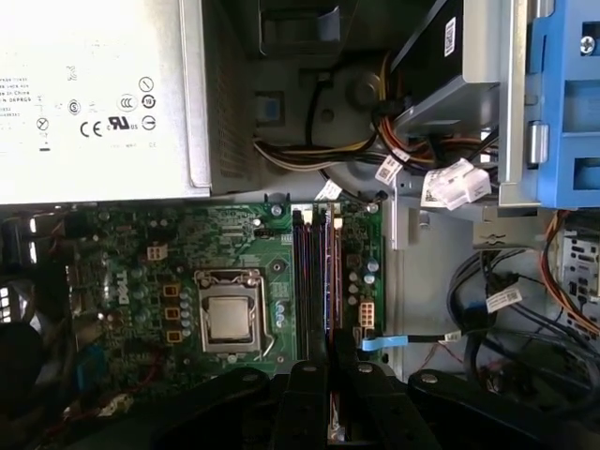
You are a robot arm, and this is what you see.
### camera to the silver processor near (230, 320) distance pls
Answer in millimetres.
I'd say 286 millimetres.

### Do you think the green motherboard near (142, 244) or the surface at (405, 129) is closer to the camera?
The nearer one is the surface at (405, 129).

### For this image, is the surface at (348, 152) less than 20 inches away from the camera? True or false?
True.

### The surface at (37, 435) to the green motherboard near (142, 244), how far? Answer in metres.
Close to 0.133 metres.

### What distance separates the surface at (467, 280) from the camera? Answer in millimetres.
Maybe 304 millimetres.

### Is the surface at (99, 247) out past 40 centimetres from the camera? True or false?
False.

